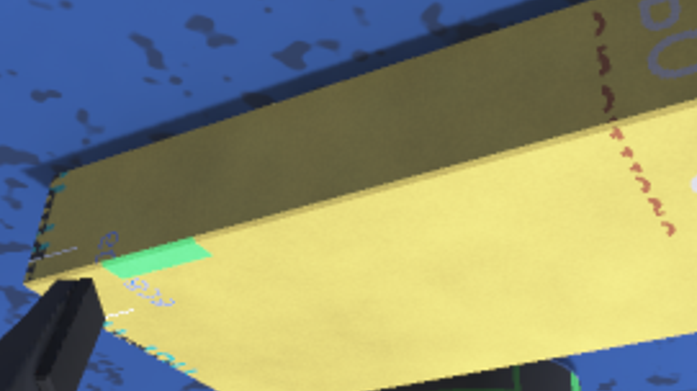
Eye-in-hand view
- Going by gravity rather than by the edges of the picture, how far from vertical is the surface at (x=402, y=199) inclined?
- About 89°.
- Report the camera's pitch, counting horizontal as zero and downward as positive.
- About 33°.
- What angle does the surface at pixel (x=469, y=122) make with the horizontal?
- About 90°.
